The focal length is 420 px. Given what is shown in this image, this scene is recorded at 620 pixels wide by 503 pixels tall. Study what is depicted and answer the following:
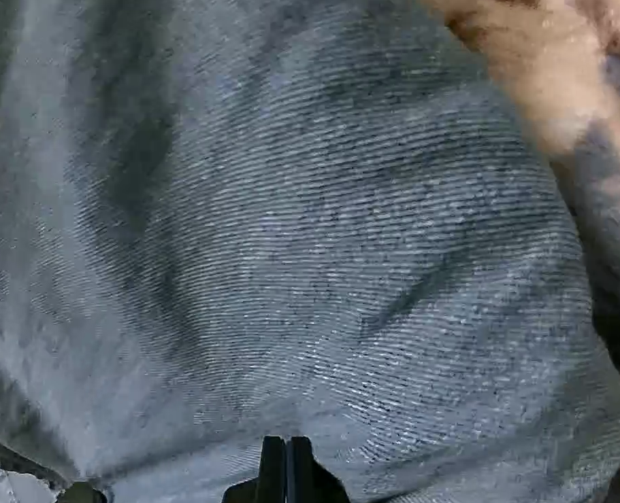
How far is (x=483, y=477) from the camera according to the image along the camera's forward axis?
0.075 m

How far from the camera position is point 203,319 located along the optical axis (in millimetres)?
98

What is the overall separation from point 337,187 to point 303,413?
5.4 centimetres

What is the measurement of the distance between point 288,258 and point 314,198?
14 millimetres

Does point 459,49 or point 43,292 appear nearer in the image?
point 459,49

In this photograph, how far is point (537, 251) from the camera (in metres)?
0.065

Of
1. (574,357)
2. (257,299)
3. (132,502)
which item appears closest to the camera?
(574,357)

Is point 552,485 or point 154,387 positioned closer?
point 552,485

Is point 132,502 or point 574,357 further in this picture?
point 132,502

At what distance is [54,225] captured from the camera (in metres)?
0.105

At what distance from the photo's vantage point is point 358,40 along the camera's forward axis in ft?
0.224

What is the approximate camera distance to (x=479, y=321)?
7.0cm

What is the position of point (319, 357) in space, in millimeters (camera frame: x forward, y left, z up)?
(88, -2, -23)

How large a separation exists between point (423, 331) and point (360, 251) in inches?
0.75

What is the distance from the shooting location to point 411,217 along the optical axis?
7.1 cm

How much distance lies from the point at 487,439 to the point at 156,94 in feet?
0.338

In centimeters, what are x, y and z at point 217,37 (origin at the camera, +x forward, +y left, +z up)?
(7.7, 1.8, 4.5)

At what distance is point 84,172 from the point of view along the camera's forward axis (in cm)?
9.4

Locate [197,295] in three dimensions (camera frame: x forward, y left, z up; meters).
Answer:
(0.097, 0.026, -0.010)

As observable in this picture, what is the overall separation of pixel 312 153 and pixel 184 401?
78 millimetres

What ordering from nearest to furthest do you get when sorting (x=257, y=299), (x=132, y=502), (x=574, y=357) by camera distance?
1. (x=574, y=357)
2. (x=257, y=299)
3. (x=132, y=502)

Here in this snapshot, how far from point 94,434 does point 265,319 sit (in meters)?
0.102

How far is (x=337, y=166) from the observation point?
7.4 centimetres
